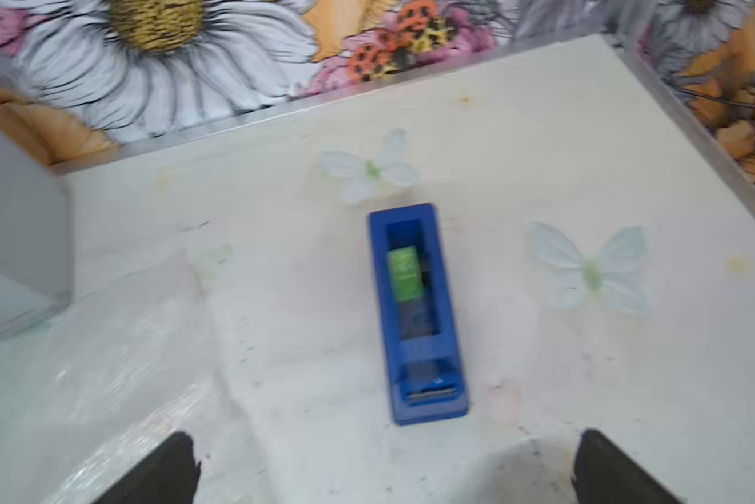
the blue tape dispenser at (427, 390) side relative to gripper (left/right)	right
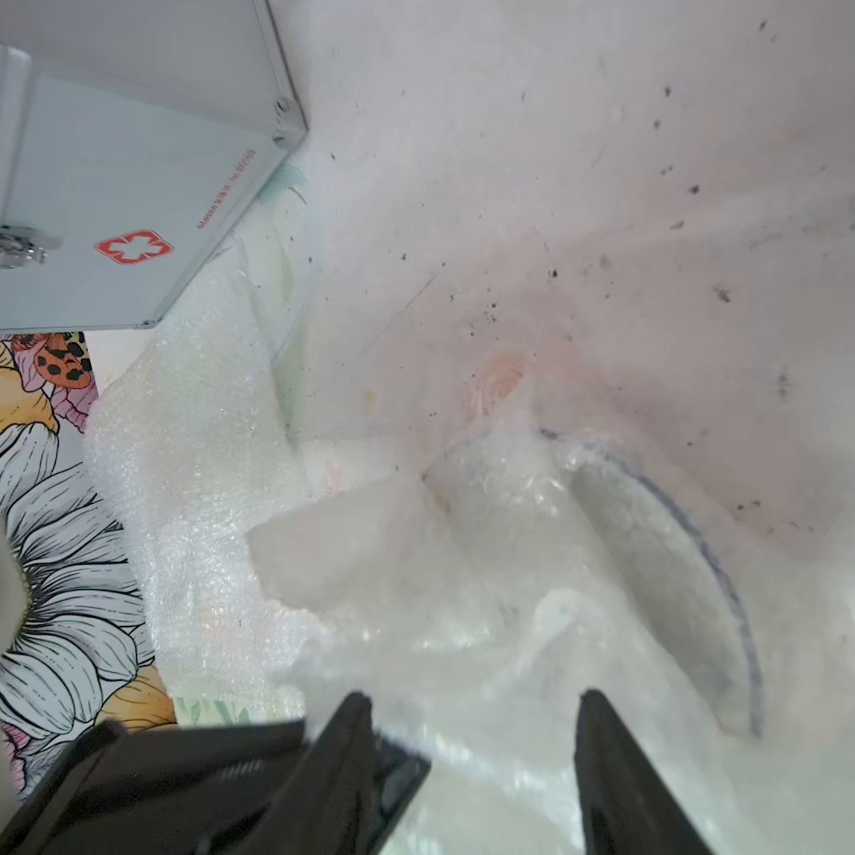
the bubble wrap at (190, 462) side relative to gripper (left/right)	left
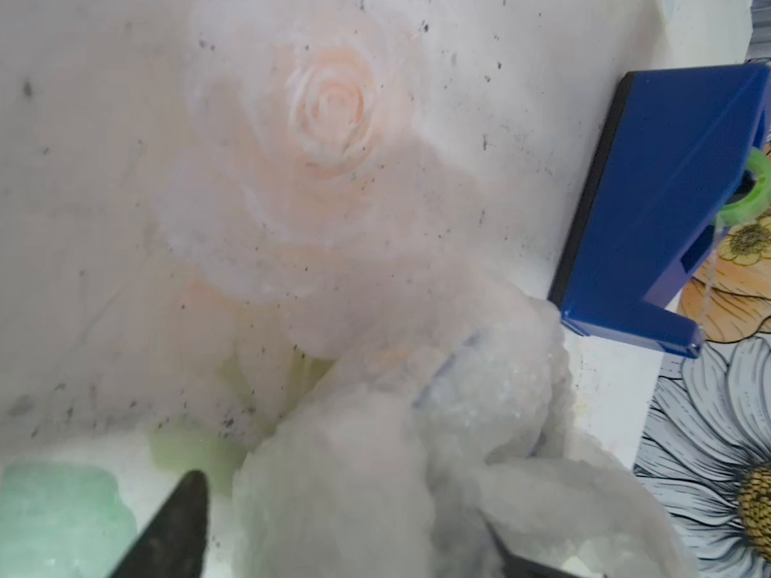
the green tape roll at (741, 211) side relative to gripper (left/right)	right
